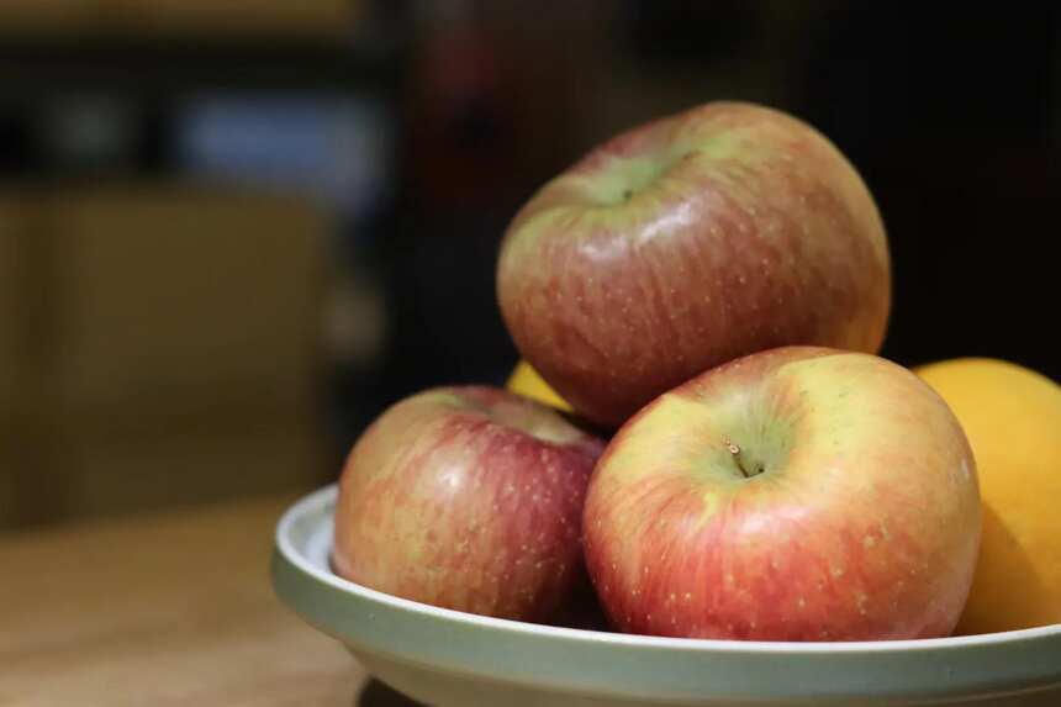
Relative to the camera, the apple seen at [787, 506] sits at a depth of 17.0 inches.
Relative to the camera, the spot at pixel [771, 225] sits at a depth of 19.1 inches.
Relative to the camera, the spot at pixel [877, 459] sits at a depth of 17.1 inches.
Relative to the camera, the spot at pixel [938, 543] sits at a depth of 17.0 inches.
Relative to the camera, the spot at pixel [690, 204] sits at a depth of 19.2 inches.
